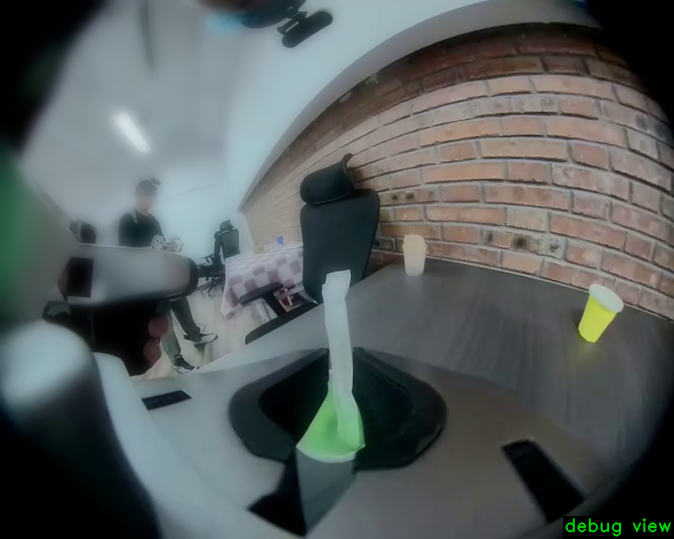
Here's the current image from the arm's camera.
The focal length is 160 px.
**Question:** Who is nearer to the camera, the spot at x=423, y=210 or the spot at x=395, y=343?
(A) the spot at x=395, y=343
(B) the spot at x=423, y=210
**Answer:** (A)

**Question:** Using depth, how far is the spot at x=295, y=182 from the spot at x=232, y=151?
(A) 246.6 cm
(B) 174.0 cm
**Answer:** (B)

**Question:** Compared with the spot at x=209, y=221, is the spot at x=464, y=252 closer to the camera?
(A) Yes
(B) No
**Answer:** (A)

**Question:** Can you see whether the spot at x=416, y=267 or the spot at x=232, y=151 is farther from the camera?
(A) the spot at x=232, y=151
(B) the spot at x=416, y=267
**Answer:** (A)

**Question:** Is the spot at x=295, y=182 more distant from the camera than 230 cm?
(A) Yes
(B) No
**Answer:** (B)

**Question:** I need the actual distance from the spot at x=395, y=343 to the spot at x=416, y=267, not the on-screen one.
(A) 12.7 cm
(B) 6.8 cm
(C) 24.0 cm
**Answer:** (C)

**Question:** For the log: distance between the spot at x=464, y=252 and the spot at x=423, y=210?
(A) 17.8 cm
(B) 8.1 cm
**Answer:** (A)

